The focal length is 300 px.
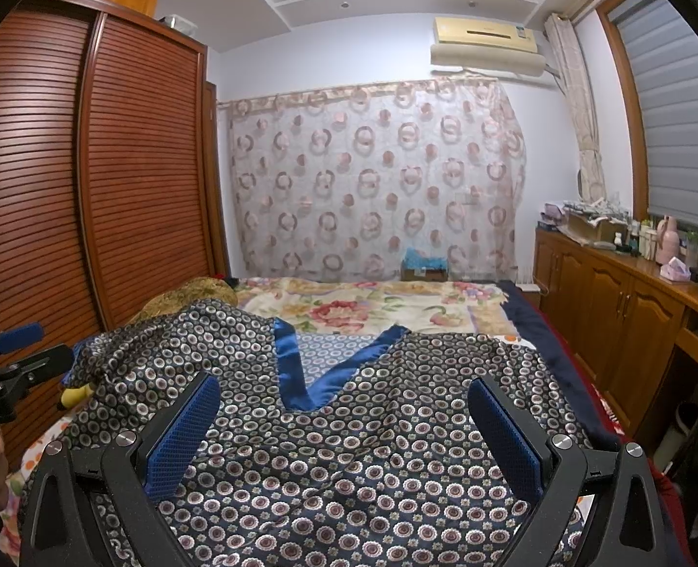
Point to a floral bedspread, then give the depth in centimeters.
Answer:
[376, 303], 136.3 centimeters

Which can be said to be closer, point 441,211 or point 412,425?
point 412,425

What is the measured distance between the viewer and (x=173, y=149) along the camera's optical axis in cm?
106.8

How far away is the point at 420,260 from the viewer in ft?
6.928

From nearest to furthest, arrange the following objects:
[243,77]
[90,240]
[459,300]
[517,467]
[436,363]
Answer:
[517,467] < [436,363] < [90,240] < [459,300] < [243,77]

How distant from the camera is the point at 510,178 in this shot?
1856mm

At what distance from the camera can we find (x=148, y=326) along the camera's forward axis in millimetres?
407

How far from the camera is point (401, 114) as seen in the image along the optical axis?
1.896 m

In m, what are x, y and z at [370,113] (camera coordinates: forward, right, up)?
(1.926, 0.161, 1.235)

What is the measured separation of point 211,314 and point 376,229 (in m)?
1.830

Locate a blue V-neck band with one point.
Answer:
(313, 381)

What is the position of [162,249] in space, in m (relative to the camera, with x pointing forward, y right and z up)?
(1.062, -0.768, 0.144)

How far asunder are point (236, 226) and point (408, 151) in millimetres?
1472

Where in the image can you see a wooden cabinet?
(620,318)

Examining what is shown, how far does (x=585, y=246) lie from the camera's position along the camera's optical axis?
1.290 metres

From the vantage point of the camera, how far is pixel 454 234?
6.836 feet

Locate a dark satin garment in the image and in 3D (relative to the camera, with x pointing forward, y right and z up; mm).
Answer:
(352, 454), at (259, 4, -166)

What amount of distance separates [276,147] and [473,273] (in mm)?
1773

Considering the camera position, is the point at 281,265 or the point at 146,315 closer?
the point at 146,315

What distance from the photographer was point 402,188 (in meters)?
2.069

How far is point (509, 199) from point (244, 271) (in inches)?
86.03
